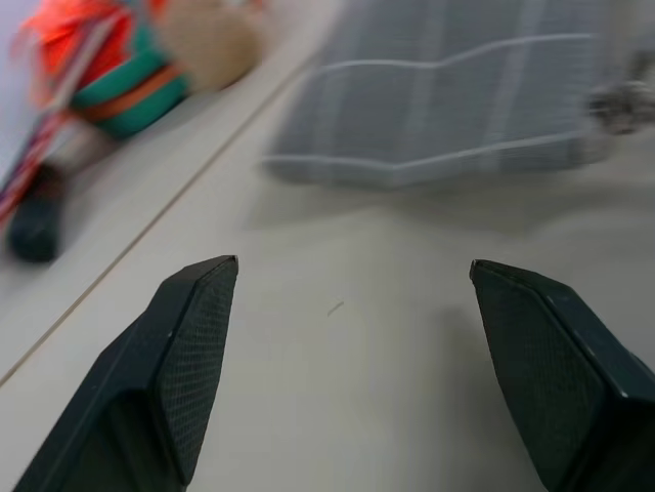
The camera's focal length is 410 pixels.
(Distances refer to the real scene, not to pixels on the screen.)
The straight-line distance between the point at (522, 342) and the point at (172, 475) is 7 cm.
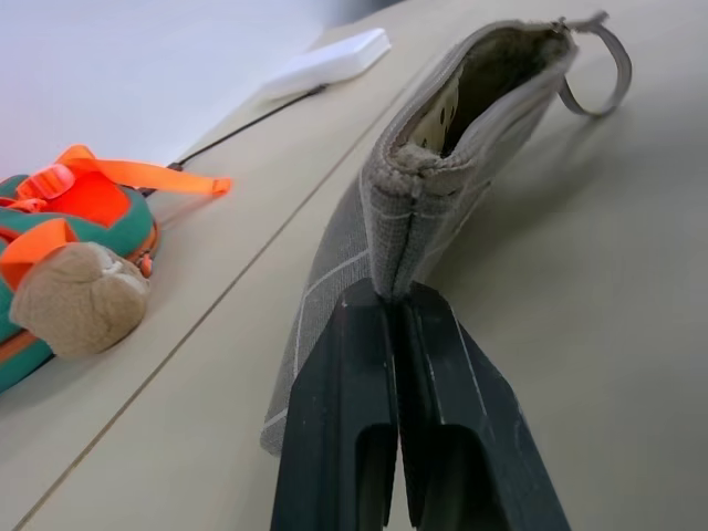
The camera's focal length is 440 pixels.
The straight-line distance between the point at (413, 143) and the point at (135, 328) is 27 cm.
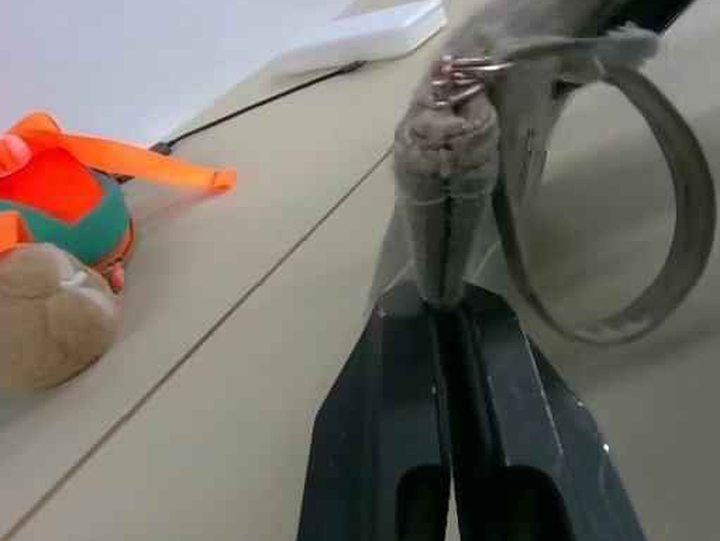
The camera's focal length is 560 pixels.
The straight-line distance between the point at (55, 157) and the point at (247, 324) is 23 cm.
